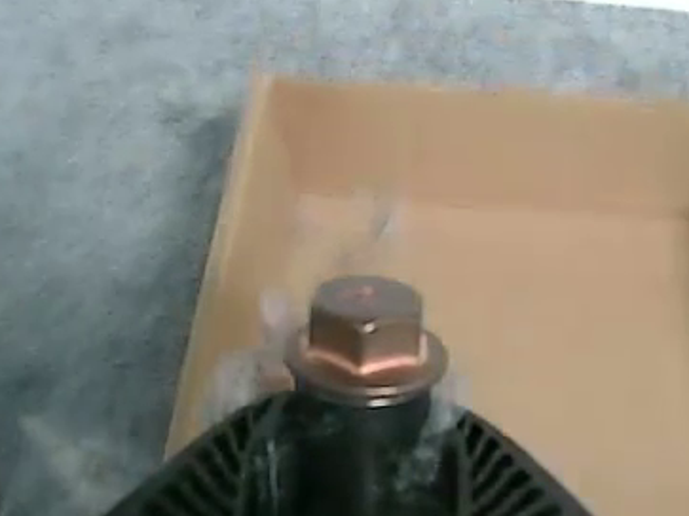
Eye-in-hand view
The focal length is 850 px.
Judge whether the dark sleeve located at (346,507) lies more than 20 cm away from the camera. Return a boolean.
False

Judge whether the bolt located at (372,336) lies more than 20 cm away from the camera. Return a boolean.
False

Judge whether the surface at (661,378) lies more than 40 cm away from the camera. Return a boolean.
False

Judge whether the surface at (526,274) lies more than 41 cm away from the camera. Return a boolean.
False

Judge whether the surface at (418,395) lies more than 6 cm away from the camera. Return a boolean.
True

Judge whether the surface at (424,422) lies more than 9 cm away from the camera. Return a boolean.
True

